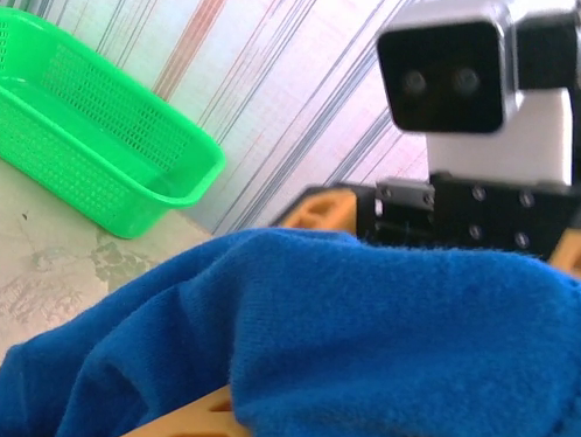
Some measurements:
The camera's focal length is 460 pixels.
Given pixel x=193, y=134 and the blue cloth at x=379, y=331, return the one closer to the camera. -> the blue cloth at x=379, y=331
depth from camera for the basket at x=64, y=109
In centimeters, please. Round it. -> 69 centimeters
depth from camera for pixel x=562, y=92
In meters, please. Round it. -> 0.16 meters
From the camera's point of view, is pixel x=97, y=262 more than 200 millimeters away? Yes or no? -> yes
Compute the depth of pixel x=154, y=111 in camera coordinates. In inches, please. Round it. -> 27 inches
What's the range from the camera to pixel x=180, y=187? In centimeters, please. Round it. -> 69 centimeters
